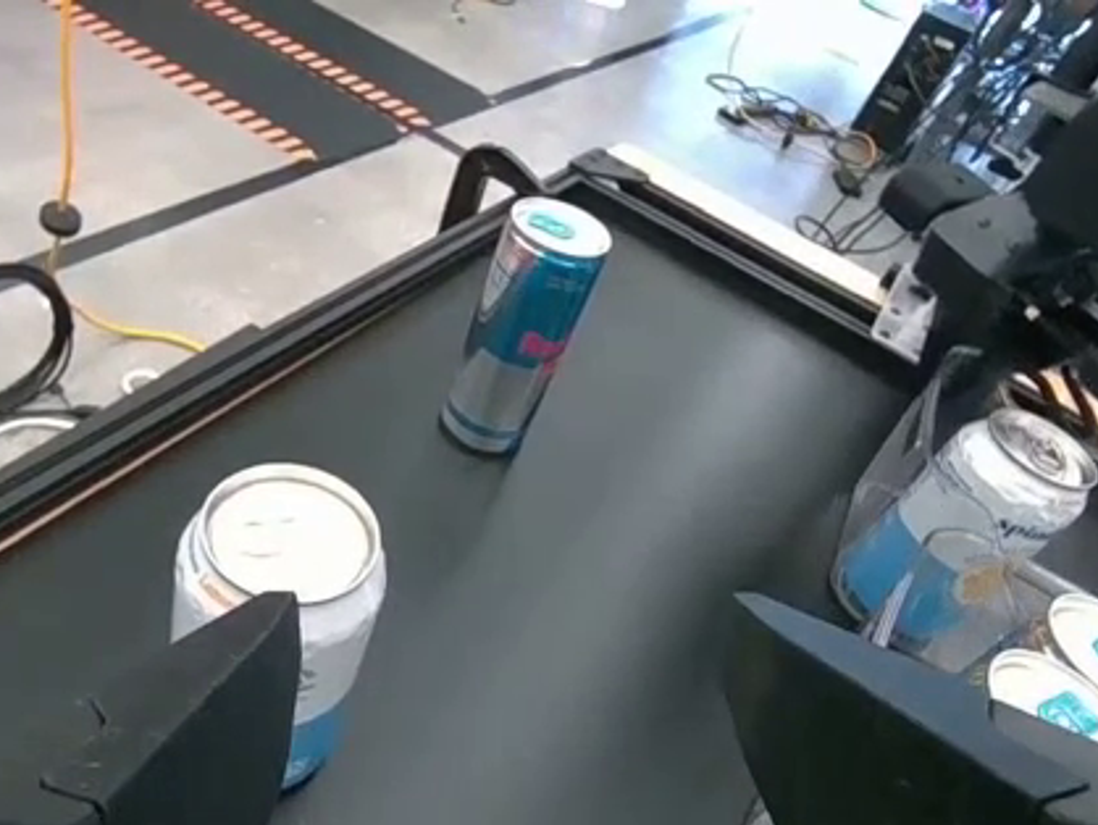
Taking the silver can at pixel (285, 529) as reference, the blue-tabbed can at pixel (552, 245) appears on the right side in the photo.
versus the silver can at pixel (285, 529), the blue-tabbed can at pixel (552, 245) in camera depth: farther
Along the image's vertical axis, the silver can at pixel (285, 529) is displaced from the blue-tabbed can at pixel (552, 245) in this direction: down.
